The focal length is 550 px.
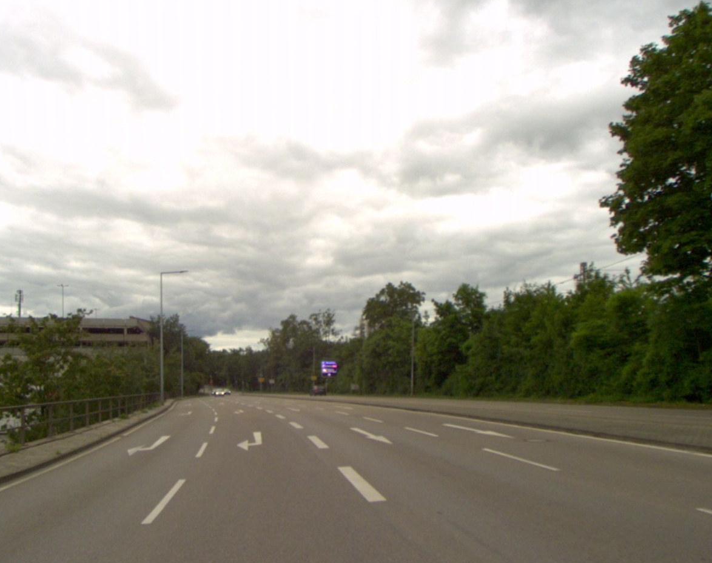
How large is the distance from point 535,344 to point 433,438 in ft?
64.4

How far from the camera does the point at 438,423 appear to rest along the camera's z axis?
22.1 m

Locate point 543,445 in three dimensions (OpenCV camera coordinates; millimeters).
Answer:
(4763, 4281, 14643)

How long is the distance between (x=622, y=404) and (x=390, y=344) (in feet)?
91.9

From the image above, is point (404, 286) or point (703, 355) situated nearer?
point (703, 355)

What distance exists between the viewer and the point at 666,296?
88.1ft

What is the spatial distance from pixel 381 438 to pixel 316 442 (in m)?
2.21

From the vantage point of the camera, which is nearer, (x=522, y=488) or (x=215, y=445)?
(x=522, y=488)

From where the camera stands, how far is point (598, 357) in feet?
101

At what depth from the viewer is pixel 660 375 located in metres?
27.1

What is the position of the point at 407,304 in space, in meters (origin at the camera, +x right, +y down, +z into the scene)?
(5.51, 2.89, 66.18)

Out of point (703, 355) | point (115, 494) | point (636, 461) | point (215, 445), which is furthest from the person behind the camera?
point (703, 355)

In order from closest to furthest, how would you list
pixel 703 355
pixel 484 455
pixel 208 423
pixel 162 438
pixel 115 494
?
pixel 115 494, pixel 484 455, pixel 162 438, pixel 208 423, pixel 703 355

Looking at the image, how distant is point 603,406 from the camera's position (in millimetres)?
29652

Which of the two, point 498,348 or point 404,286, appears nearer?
point 498,348

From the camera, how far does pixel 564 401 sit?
33.1 metres

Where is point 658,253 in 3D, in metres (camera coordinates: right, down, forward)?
(10.51, -0.75, 21.90)

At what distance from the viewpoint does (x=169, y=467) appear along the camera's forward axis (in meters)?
11.0

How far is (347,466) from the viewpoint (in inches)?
441

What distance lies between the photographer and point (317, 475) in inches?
404

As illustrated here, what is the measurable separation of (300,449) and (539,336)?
82.5 feet

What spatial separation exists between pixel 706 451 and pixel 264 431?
12.4 meters

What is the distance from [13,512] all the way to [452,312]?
44.4 m
